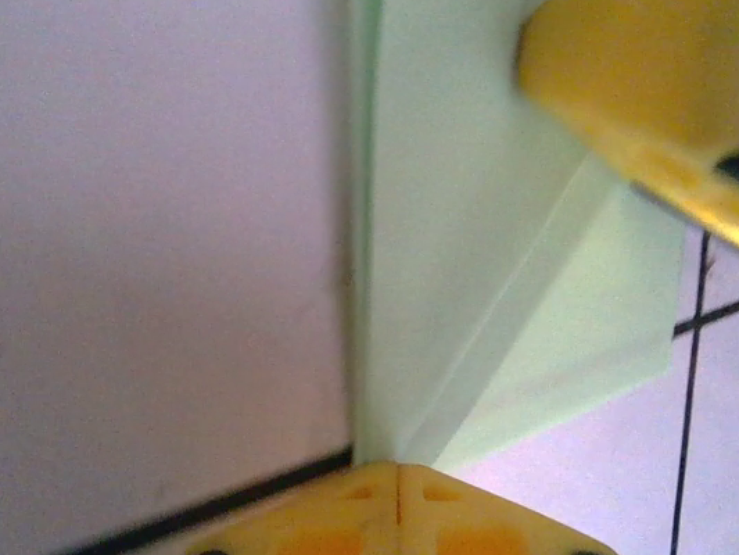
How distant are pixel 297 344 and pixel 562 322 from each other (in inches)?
2.35

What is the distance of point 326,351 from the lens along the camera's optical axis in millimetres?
82

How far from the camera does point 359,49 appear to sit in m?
0.08

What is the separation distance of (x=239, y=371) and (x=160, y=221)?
2.3cm

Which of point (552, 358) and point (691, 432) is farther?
point (691, 432)

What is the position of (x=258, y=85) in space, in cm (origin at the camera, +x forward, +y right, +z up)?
(7.0, -1.4, 2.4)

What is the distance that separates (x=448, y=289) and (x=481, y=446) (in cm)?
3.4

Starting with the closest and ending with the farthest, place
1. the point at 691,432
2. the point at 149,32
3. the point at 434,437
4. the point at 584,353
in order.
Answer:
the point at 149,32
the point at 434,437
the point at 584,353
the point at 691,432

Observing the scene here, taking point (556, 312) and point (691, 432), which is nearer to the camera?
point (556, 312)

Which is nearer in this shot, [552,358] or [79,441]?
[79,441]

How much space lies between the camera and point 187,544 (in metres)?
0.07

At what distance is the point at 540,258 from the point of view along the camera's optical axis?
10.5 cm

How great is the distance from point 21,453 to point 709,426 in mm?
172

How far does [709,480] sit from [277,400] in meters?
0.15

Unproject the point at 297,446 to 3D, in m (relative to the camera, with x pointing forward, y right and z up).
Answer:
(0.082, -0.011, -0.025)

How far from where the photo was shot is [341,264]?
0.08 metres

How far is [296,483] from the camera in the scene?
8.3 cm

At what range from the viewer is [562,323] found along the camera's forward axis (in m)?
0.11

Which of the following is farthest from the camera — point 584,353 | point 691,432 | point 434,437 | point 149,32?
point 691,432

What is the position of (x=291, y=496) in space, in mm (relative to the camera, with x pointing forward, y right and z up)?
(79, -11, -32)

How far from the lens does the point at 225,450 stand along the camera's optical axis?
7.6cm

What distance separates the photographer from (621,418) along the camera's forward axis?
13.1 cm

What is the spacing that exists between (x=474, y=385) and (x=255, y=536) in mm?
49
